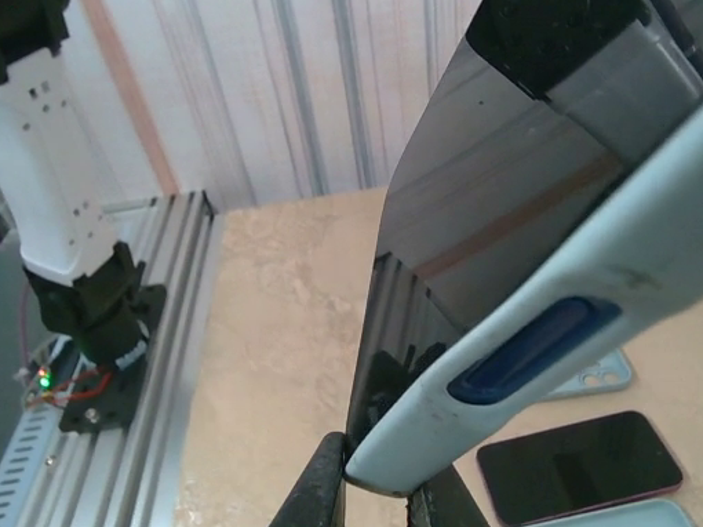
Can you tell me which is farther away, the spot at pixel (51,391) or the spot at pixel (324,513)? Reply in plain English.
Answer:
It's the spot at pixel (51,391).
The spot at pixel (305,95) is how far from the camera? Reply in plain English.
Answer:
The camera is 761 mm from the spot at pixel (305,95).
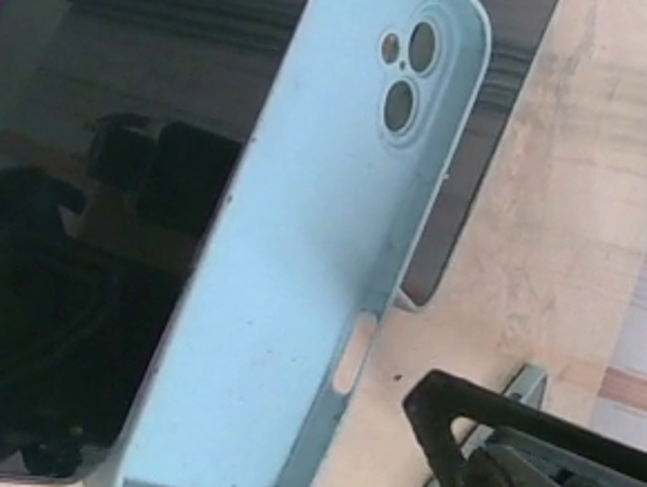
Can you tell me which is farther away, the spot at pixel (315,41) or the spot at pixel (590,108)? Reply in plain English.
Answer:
It's the spot at pixel (590,108).
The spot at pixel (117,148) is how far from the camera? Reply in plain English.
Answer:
The camera is 146 mm from the spot at pixel (117,148).
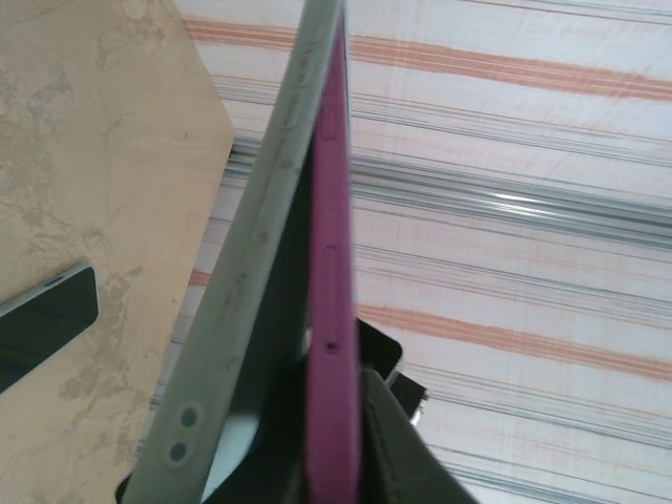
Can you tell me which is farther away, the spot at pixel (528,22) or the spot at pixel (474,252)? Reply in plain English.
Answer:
It's the spot at pixel (474,252).
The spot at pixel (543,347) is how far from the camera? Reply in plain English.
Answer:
The camera is 698 mm from the spot at pixel (543,347).
